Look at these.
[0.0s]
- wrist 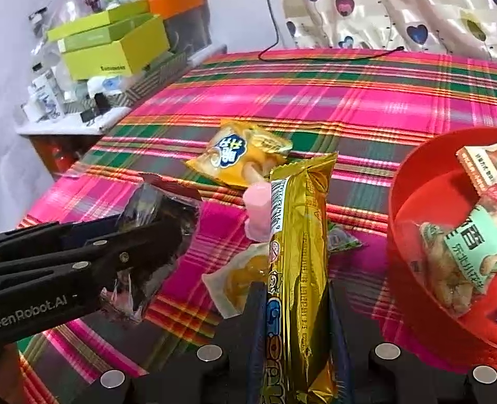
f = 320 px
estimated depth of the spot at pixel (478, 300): 16.6 centimetres
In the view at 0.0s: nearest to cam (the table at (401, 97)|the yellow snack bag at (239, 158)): the yellow snack bag
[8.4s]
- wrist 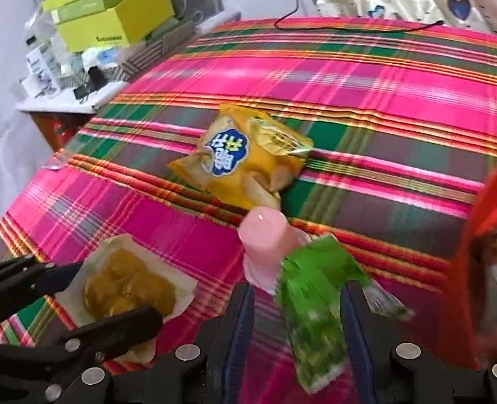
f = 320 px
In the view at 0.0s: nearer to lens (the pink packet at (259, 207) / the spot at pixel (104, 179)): the pink packet at (259, 207)
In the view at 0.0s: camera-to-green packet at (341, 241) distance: 22.1 centimetres
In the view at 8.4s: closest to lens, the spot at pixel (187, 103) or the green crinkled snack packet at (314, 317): the green crinkled snack packet at (314, 317)
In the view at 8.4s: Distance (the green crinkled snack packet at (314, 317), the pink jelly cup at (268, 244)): 4.8 centimetres
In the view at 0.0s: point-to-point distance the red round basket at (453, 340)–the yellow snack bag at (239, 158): 23.2 centimetres
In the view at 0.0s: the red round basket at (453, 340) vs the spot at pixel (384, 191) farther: the spot at pixel (384, 191)
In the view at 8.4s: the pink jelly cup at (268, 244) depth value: 16.8 centimetres
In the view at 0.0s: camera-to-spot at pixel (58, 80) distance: 76.0 centimetres
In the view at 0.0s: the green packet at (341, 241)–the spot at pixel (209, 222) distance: 13.7 centimetres
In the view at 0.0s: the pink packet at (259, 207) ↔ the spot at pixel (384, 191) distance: 12.0 centimetres
